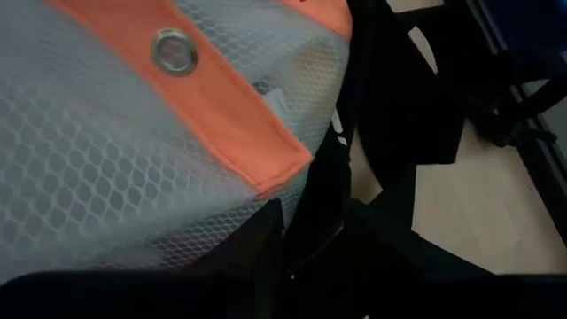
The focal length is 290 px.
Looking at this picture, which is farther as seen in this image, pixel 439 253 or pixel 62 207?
pixel 62 207

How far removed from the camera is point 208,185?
104mm

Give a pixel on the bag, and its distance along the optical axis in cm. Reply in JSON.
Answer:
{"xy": [133, 160], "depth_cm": 9.7}

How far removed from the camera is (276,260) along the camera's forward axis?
84 millimetres

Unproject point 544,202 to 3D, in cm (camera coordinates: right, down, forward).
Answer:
(23.8, 3.8, 26.2)

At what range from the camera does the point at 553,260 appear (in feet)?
0.830

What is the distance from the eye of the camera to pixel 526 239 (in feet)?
0.824

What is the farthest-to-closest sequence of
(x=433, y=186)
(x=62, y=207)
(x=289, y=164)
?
(x=433, y=186), (x=289, y=164), (x=62, y=207)

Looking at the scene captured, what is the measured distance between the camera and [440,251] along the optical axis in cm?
6.6

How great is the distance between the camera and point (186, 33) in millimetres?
112

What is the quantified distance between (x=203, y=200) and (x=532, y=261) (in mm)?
296

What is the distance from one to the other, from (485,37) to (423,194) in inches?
6.36

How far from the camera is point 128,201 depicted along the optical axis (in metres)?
0.094

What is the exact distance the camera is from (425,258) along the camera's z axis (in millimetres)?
62

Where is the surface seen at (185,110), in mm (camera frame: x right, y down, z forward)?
(-38, -19, 110)

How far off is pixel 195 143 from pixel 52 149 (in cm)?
4.4

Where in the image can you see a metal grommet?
(173, 50)

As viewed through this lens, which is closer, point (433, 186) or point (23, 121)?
point (23, 121)
